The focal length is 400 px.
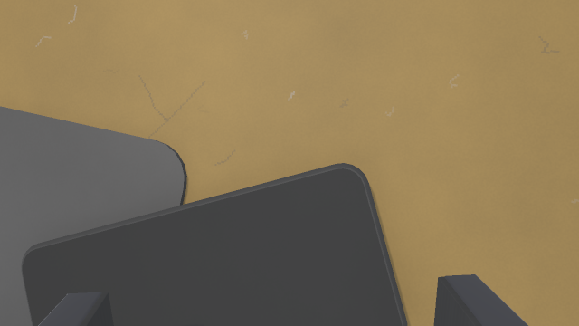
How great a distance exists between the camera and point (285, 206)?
0.144 meters

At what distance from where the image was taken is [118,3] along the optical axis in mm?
170

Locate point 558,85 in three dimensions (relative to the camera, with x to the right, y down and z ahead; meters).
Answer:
(0.095, -0.027, 0.142)

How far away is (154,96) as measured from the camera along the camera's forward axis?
0.542ft

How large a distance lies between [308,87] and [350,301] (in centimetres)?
8.0

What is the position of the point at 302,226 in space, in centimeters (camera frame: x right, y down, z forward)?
(0.5, 2.3, 14.3)

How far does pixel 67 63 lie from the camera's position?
0.564 feet

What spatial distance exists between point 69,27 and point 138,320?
125mm

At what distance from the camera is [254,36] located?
16.0 cm

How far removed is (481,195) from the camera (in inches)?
5.68

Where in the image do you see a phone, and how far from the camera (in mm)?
[233, 260], 146 mm

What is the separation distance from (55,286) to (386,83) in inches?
5.88

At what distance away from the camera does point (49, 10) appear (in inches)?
6.87

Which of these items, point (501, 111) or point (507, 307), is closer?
point (507, 307)

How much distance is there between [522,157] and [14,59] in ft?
0.691

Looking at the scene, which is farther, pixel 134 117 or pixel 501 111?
pixel 134 117

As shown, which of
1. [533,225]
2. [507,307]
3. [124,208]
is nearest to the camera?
[507,307]

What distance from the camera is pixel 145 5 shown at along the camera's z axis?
16.8cm
